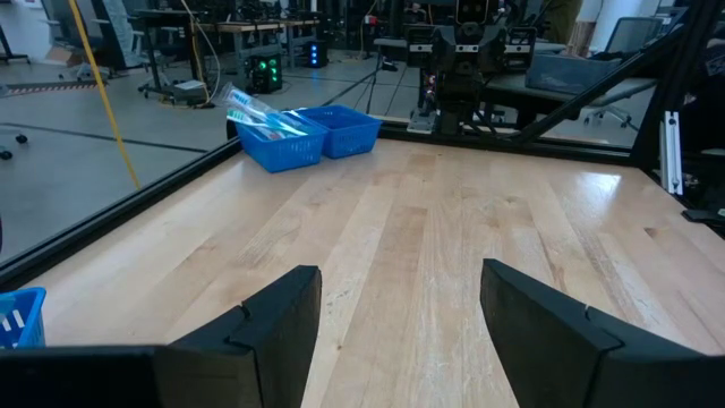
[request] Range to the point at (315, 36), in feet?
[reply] 13.6ft
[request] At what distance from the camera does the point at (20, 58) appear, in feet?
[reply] 14.1ft
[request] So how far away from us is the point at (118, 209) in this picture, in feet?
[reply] 1.4ft
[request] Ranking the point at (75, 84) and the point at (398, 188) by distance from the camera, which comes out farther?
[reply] the point at (75, 84)
